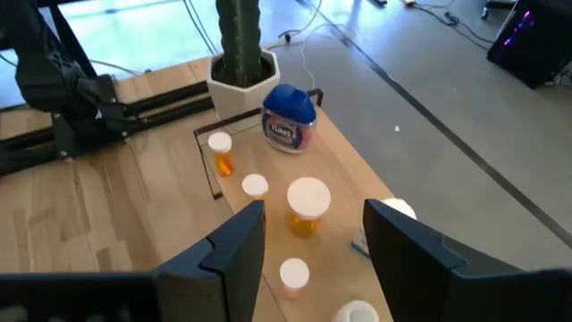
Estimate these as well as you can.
What is the depth value of the bottles @ (307, 204)?
29.6 centimeters
